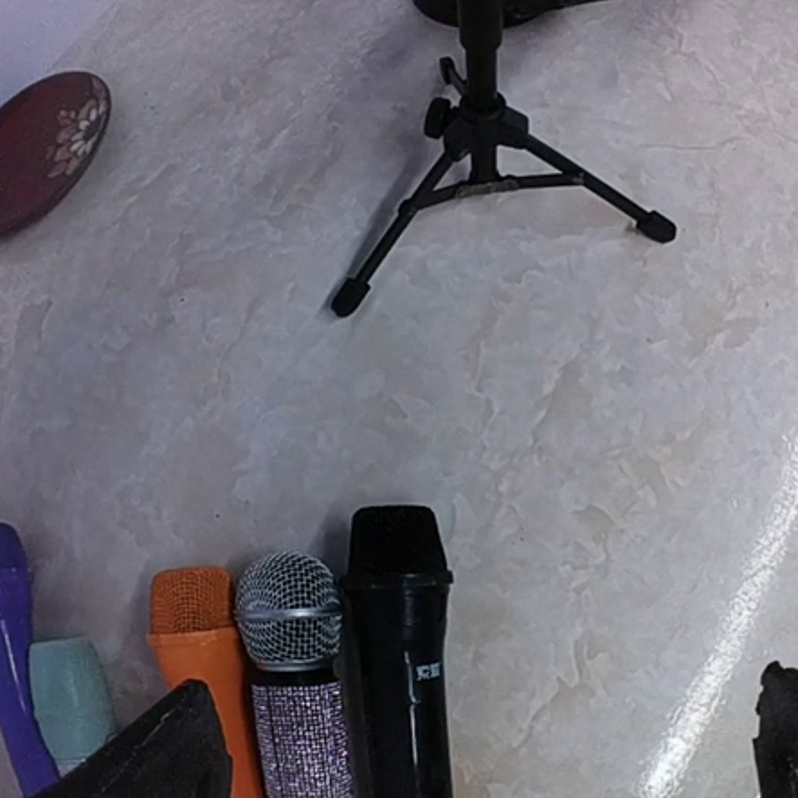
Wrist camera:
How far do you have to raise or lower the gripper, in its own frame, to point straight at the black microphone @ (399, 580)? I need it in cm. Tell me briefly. You'd move 9 centimetres down.
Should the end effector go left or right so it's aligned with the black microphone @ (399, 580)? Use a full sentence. To bring the tool in line with the black microphone @ (399, 580), nudge it left.
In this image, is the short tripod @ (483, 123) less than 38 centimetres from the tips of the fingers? yes
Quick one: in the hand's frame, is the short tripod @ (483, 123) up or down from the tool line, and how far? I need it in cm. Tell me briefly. It's 8 centimetres up.
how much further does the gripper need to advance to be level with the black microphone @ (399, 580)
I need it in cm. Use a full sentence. The approach depth from the fingertips to the black microphone @ (399, 580) is about 13 centimetres.
